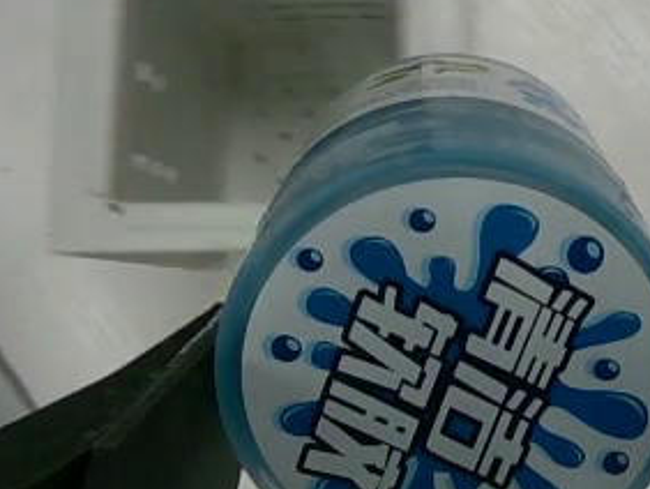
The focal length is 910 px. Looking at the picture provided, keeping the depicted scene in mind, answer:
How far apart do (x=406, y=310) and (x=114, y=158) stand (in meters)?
0.145

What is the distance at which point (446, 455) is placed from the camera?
0.387 ft

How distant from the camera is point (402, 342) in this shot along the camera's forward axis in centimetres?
11.3

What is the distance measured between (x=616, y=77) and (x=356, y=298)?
0.268 m

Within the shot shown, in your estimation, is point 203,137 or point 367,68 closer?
point 203,137

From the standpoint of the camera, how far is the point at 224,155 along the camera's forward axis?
333 millimetres

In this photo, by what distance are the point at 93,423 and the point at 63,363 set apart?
284 millimetres

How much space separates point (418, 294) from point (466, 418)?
1.8cm

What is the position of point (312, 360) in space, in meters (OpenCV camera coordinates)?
(-0.001, 0.014, 0.115)

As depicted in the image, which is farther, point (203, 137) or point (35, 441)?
point (203, 137)

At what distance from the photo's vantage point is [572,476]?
0.385 ft

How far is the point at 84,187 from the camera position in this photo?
0.238 meters

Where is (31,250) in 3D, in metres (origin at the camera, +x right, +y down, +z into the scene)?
(-0.114, 0.002, 0.376)

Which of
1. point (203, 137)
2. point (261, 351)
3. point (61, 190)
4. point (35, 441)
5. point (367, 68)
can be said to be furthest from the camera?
point (367, 68)

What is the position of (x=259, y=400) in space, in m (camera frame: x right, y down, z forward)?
(-0.008, 0.020, 0.118)

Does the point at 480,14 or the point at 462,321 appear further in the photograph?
the point at 480,14

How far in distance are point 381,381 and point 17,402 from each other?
0.292 meters

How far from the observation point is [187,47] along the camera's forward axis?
287 millimetres

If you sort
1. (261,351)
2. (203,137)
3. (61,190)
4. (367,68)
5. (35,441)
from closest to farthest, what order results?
(35,441) < (261,351) < (61,190) < (203,137) < (367,68)

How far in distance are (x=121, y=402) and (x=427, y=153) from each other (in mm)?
44

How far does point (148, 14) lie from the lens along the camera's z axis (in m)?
0.255

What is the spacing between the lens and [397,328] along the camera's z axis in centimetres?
11.2

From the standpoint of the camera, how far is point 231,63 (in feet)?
1.093
